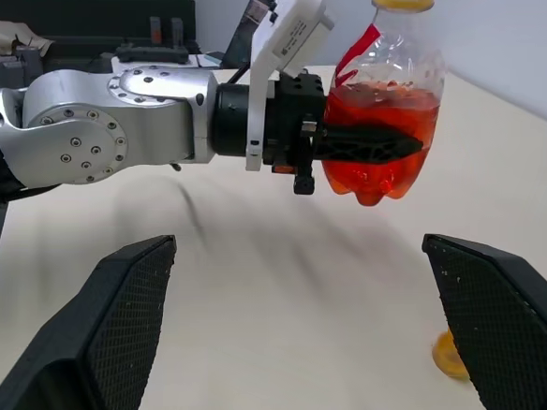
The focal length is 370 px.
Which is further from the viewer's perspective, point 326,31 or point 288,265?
point 288,265

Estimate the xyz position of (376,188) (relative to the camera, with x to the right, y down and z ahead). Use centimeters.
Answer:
(7.7, -1.2, 27.9)

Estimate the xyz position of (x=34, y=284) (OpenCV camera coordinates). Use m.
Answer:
(-0.177, 0.059, 0.265)

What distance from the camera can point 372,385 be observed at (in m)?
0.232

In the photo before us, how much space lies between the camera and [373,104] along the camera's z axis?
23.6 centimetres

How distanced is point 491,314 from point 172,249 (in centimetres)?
7.7

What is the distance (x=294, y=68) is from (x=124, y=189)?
8.81 inches

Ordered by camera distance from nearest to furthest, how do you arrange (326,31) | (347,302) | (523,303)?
1. (523,303)
2. (326,31)
3. (347,302)

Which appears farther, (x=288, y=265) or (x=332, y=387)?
(x=288, y=265)

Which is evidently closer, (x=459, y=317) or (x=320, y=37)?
(x=459, y=317)

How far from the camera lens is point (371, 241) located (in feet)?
1.109

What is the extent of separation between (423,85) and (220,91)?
0.131 metres

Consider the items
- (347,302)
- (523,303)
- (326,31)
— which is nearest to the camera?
(523,303)

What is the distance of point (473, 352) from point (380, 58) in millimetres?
195

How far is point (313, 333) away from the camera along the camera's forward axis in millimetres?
258

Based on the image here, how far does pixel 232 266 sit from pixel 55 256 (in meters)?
0.141

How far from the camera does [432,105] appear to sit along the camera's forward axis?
0.239m

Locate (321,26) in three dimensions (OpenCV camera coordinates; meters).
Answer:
(0.026, -0.095, 0.198)

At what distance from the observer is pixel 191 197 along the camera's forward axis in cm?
36.0

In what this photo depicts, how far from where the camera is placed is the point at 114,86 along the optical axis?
0.231m

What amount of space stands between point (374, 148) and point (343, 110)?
0.032 metres

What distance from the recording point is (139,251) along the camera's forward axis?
8.2 cm

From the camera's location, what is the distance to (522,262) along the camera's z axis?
0.077 meters
